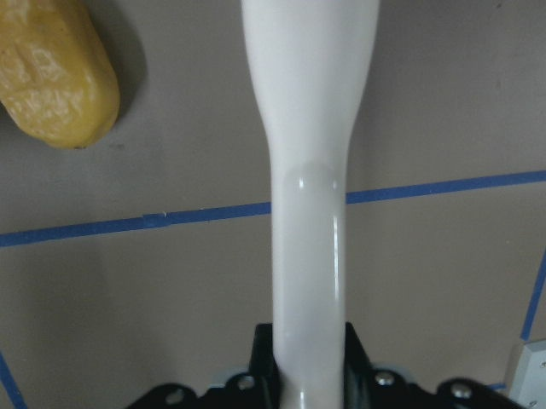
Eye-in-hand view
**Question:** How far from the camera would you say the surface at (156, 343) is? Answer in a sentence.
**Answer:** Measured from the camera, the surface at (156, 343) is 0.339 metres away.

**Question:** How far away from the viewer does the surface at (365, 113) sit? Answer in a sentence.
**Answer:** The range from the camera to the surface at (365, 113) is 0.282 metres.

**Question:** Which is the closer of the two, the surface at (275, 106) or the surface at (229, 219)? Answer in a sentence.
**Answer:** Of the surface at (275, 106) and the surface at (229, 219), the shallower in depth is the surface at (275, 106).

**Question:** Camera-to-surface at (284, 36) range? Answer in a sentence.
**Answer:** The camera is separated from the surface at (284, 36) by 0.116 metres.

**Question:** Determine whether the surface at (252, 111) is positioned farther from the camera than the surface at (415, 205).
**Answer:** no

